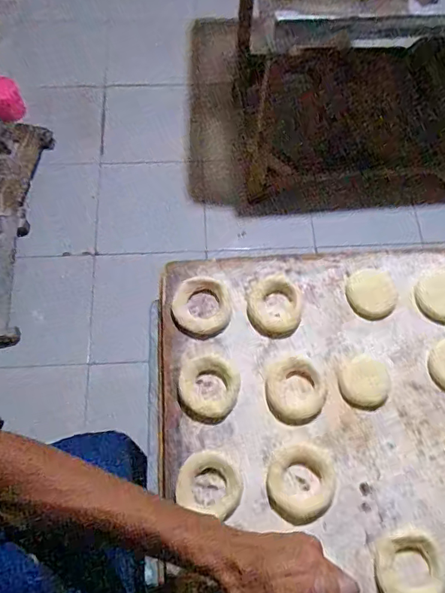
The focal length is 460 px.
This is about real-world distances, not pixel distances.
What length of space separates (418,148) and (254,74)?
2.384ft

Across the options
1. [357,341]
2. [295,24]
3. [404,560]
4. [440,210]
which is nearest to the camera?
[404,560]

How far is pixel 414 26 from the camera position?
1.244 metres

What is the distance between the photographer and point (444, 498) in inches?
19.79

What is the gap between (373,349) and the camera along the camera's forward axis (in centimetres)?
56.8

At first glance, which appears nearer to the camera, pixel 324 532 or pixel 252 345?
pixel 324 532

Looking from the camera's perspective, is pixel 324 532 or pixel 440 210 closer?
pixel 324 532

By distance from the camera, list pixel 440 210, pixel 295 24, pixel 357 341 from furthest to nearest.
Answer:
1. pixel 440 210
2. pixel 295 24
3. pixel 357 341

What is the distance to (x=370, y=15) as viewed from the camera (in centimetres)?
117.9

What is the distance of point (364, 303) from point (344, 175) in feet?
3.936

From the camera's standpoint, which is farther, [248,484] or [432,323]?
[432,323]

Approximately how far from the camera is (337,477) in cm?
50.7

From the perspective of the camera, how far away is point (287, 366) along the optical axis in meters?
0.553

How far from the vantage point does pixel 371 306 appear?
1.919ft

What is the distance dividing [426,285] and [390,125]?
117.7cm

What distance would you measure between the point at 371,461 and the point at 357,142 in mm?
1311

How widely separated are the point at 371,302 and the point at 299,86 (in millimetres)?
982

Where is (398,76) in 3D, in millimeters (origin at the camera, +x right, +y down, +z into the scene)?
(541, -676, 1408)

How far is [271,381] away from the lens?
550 mm

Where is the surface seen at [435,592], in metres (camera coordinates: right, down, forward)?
(0.217, 0.301, 0.465)

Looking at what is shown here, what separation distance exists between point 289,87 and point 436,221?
0.871 m

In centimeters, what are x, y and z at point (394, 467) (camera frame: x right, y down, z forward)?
(19.3, 19.2, 51.3)

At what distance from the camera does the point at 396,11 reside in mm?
1188
